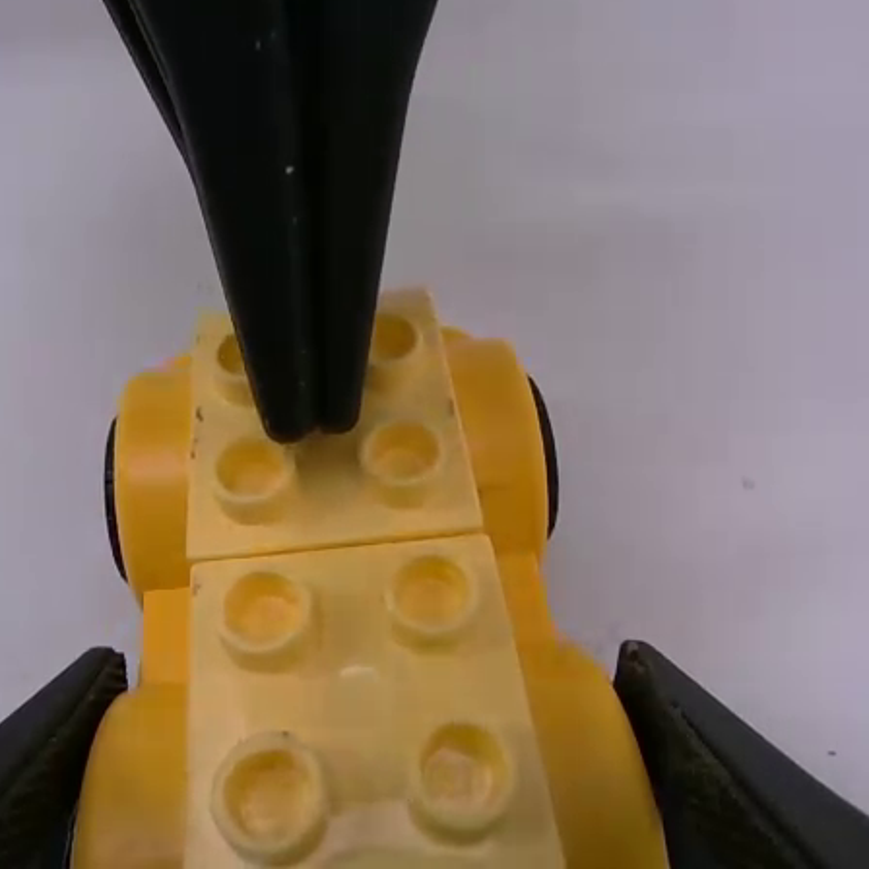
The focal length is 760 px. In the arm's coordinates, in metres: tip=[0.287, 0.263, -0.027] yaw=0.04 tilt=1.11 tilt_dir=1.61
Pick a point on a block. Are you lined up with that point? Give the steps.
Block: pixel (363, 728)
Where the gripper would land if lowered vertically: (368, 691)
Offset right in the image ≈ 0.000 m
Offset up in the image ≈ -0.012 m
Image right, in the arm's axes = (cos(yaw), sin(yaw)) = (cos(0.04), sin(0.04)) = (0.999, 0.040)
Image up, in the arm's axes = (-sin(yaw), cos(yaw)) = (-0.040, 0.999)
Move = offset right × image right + offset up × image up = 0.000 × (0.999, 0.040) + (-0.012) × (-0.040, 0.999) = (0.000, -0.012) m
Target = tip + move = (0.287, 0.263) + (0.000, -0.012) = (0.287, 0.251) m
Distance to move = √(0.000² + (-0.012)²) = 0.012 m
Lined up (within 0.02 m)? 0.012 < 0.02, so yes
